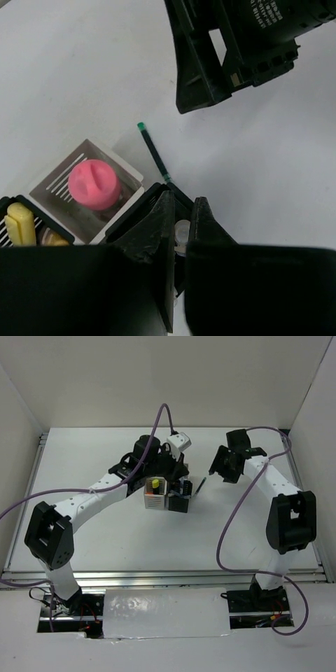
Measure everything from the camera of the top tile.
Q: Along the gripper's axis, how far is the pink highlighter at 94,183 ahead of the jaws (cm)? Just the number.
A: 5.6
Q: Relative to the gripper, how far over to the left or right is the pink highlighter at 94,183 (cm)? Just the number. Positive means right.
A: -8.2
